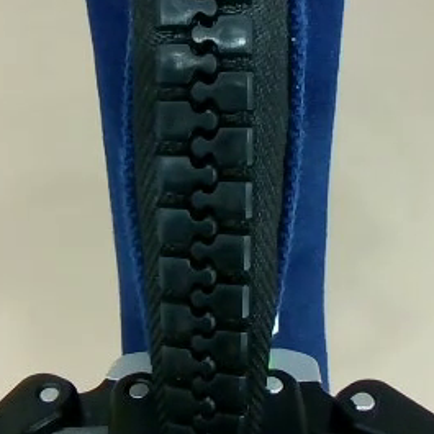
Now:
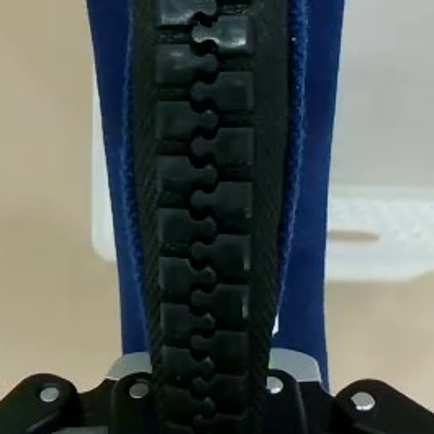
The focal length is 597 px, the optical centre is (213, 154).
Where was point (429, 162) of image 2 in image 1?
out of view
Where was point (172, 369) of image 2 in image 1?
on the gripper
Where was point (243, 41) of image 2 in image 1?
moved
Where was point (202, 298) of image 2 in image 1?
on the gripper
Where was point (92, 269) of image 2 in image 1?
out of view
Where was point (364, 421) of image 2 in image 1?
on the gripper
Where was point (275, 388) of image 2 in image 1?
on the gripper
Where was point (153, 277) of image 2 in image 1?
on the gripper
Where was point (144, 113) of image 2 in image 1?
on the gripper
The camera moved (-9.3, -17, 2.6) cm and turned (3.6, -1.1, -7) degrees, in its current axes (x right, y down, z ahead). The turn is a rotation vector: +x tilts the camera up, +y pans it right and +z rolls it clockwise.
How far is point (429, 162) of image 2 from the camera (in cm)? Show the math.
Match in image 1: out of view, so can't triangulate
Depth by eye ~ 32.3 cm
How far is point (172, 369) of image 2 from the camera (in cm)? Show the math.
Match in image 1: it moves with the camera, so can't triangulate
Depth by eye ~ 8.0 cm
